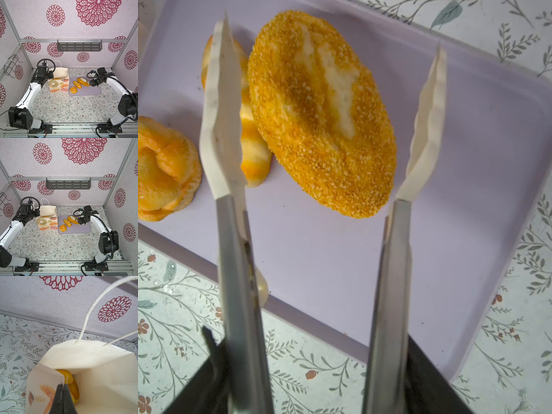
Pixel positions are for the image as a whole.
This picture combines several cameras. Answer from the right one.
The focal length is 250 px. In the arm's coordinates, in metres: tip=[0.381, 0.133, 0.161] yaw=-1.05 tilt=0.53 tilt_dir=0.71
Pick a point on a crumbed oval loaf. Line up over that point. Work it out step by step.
Crumbed oval loaf: pixel (320, 115)
Where the gripper would land: (332, 267)
Error right in the picture ≈ -0.005 m
Error up in the picture ≈ 0.109 m
Picture right, in the arm's axes = (cos(yaw), sin(yaw)) = (cos(-1.05), sin(-1.05)) = (0.498, -0.867)
Picture up, in the arm's axes = (-sin(yaw), cos(yaw)) = (0.867, 0.498)
Move = error right * picture right + error up * picture up = -0.005 * (0.498, -0.867) + 0.109 * (0.867, 0.498) = (0.092, 0.059) m
Goal = tip + move = (0.381, 0.133) + (0.092, 0.059) = (0.473, 0.192) m
Distance to move = sqrt(0.092^2 + 0.059^2) = 0.109 m
Lined up before the move (within 0.02 m)? 0.109 >= 0.02, so no
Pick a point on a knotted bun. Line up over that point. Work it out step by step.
Knotted bun: pixel (144, 169)
Where the gripper would land: (332, 267)
Error right in the picture ≈ -0.149 m
Error up in the picture ≈ 0.081 m
Picture right, in the arm's axes = (cos(yaw), sin(yaw)) = (cos(-1.05), sin(-1.05)) = (0.498, -0.867)
Picture up, in the arm's axes = (-sin(yaw), cos(yaw)) = (0.867, 0.498)
Move = error right * picture right + error up * picture up = -0.149 * (0.498, -0.867) + 0.081 * (0.867, 0.498) = (-0.004, 0.170) m
Goal = tip + move = (0.381, 0.133) + (-0.004, 0.170) = (0.377, 0.303) m
Distance to move = sqrt((-0.004)^2 + 0.170^2) = 0.170 m
Lined up before the move (within 0.02 m)? 0.170 >= 0.02, so no
